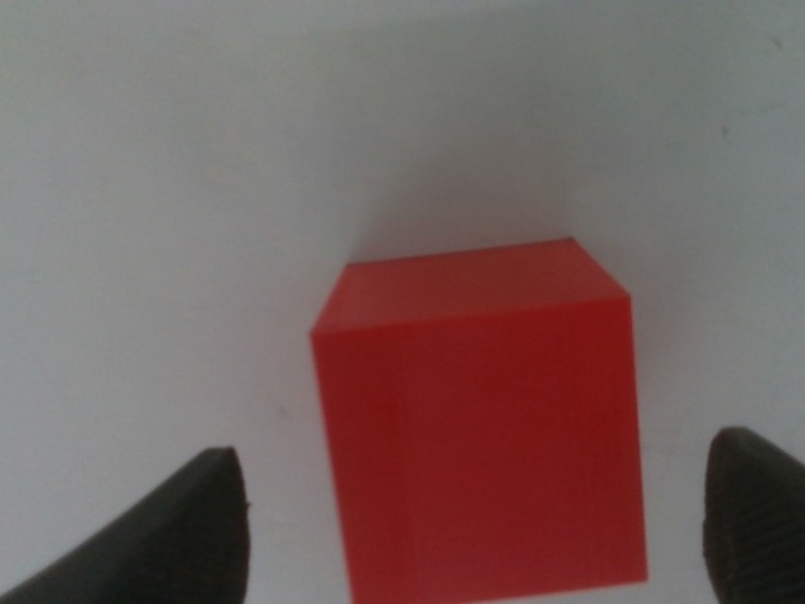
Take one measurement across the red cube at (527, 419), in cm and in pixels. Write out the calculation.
Physical size ≈ 5.2 cm
Edge pixels: (327, 442), (636, 407)
Size in pixels = √((636 − 327)² + (442 − 407)²) = 311 px
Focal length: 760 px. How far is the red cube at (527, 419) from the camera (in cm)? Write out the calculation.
Depth = focal length × physical size ÷ size in pixels = 760 × 5.2 ÷ 311 = 12.7 cm
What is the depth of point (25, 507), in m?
0.171
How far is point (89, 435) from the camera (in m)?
0.169
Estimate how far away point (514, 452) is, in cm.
12.4
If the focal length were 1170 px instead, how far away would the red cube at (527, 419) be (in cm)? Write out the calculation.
Depth = focal length × physical size ÷ size in pixels = 1170 × 5.2 ÷ 311 = 19.6 cm
